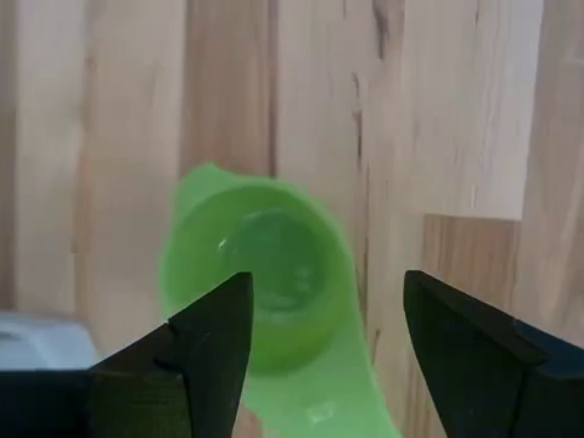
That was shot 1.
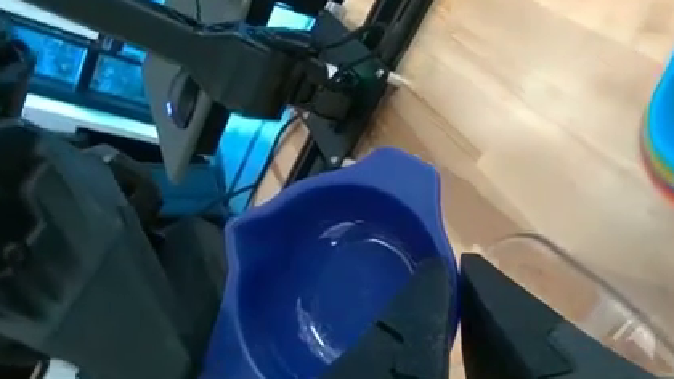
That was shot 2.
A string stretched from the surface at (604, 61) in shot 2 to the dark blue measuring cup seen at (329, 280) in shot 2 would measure 299 millimetres.
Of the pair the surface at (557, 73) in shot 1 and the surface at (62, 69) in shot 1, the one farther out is the surface at (62, 69) in shot 1.
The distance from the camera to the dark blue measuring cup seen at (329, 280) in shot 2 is 125 millimetres.
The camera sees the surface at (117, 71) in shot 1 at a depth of 174 millimetres.
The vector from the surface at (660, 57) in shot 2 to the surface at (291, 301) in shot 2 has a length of 295 millimetres.
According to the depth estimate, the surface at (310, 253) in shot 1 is 146 millimetres from the camera.
